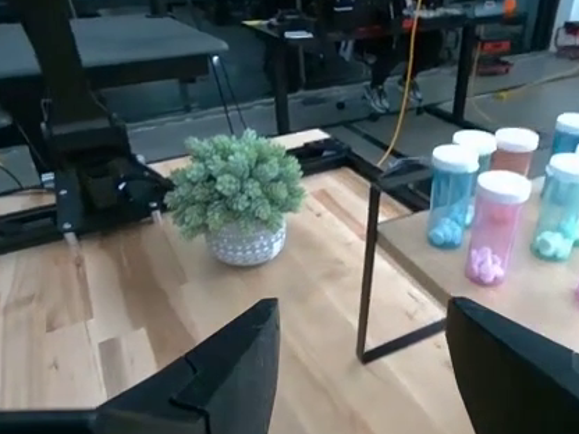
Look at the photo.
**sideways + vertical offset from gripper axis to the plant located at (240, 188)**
Aligning the claw with the plant located at (240, 188) in the gripper frame takes 10.0cm to the left and 5.7cm down.

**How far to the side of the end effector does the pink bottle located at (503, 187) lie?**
The horizontal offset in the image from the tool tip to the pink bottle located at (503, 187) is 7.8cm to the right.

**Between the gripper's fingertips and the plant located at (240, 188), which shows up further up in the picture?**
In the picture, the plant located at (240, 188) appears further up.

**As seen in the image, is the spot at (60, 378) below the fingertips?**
Yes.

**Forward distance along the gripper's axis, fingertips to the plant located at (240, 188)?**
The axial distance from the jaws to the plant located at (240, 188) is 34.7cm.

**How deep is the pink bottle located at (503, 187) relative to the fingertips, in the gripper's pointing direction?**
The axial distance from the jaws to the pink bottle located at (503, 187) is 12.8cm.

